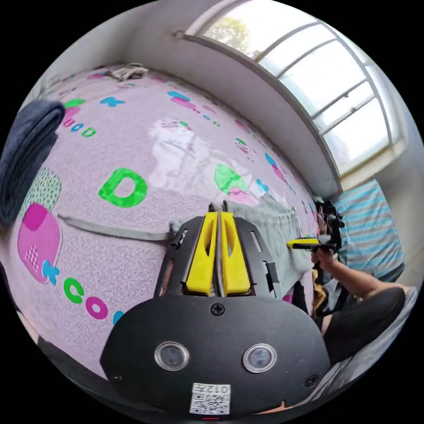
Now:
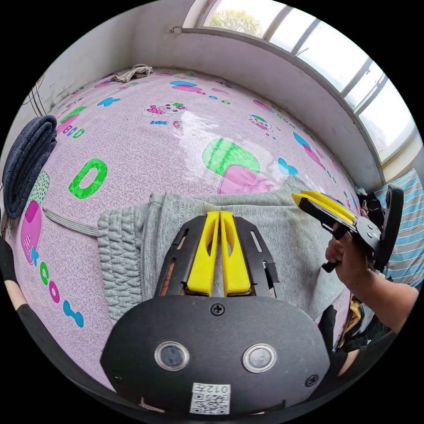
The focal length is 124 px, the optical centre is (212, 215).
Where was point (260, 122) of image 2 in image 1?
[242, 145]
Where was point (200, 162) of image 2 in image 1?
[213, 185]
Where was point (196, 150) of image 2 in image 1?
[209, 174]
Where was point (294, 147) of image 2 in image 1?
[265, 167]
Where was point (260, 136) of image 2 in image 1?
[244, 160]
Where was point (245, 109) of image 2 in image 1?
[231, 132]
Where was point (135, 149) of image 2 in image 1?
[164, 167]
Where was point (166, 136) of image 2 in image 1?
[185, 158]
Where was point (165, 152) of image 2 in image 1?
[189, 174]
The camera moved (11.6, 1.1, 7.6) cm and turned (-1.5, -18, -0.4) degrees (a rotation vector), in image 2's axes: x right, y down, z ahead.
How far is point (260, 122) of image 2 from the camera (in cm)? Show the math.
Same point in image 1: (242, 145)
Lens distortion: too large to triangulate
Estimated depth ≈ 36.2 cm
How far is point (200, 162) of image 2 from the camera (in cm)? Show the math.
Same point in image 1: (213, 185)
Lens distortion: small
Without the rotation = (213, 185) rotated by (1.5, 18, 0.4) degrees = (254, 180)
Shift in x = 254 − 200 = 54 px
Pixels from centre = 254 − 212 = 42 px
Depth = (focal length × move right − pixels from centre × move ahead) ÷ shift = (124 × 11.6 − 42 × 7.6) ÷ 54 = (1438.4 − 319.2) ÷ 54 = 1119.2 ÷ 54 = 20.7 cm
